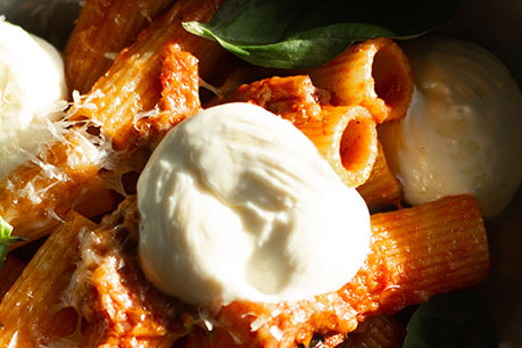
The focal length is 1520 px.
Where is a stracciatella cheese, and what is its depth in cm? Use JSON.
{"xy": [246, 213], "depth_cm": 30.7}
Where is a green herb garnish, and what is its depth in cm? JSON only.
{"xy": [333, 1], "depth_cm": 33.5}
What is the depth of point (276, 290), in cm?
30.8
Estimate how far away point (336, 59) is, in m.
0.328
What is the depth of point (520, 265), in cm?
35.3
